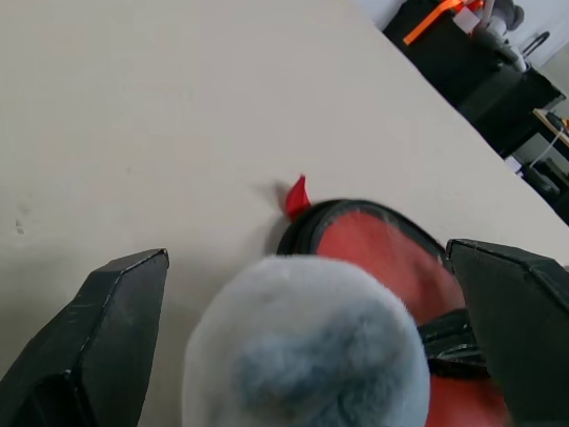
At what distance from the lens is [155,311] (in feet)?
0.300

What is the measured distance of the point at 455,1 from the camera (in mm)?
1128

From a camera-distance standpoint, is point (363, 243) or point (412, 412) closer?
point (412, 412)

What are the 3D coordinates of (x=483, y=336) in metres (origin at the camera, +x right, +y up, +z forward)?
(0.044, -0.027, 0.092)

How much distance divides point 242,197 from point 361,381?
0.160 m

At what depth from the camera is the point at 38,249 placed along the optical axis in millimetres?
143

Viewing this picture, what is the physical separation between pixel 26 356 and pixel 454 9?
133.7 centimetres

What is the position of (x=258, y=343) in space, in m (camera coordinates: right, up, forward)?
(-0.006, -0.027, 0.086)

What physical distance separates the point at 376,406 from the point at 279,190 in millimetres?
184

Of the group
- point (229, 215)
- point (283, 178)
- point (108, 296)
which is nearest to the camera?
point (108, 296)

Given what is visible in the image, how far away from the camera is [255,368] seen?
0.083 m

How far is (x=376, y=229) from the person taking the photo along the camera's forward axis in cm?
27.2

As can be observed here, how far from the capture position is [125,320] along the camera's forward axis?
0.074 meters

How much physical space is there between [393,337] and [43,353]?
6.7 cm

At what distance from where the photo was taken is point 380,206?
0.947 ft

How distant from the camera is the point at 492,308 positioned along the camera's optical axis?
8.8cm

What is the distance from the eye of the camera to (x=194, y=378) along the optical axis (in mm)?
93

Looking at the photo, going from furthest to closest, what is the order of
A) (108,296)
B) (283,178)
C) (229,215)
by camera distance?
(283,178)
(229,215)
(108,296)

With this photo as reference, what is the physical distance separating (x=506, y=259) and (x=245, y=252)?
14.0cm

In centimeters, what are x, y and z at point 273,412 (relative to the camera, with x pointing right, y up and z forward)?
(-0.2, -3.9, 8.0)

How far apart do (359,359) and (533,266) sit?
38mm

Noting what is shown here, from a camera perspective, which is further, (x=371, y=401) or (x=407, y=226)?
(x=407, y=226)

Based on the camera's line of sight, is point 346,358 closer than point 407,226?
Yes
